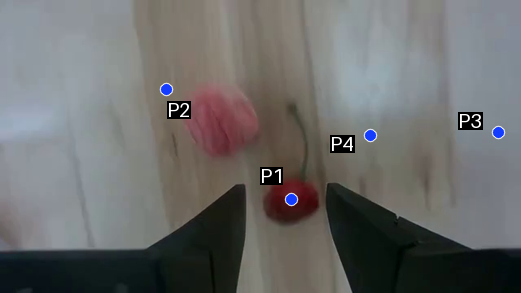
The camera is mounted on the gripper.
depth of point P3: 11 centimeters
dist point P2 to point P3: 15 centimeters
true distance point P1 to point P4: 5 centimeters
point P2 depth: 12 centimeters
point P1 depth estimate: 11 centimeters
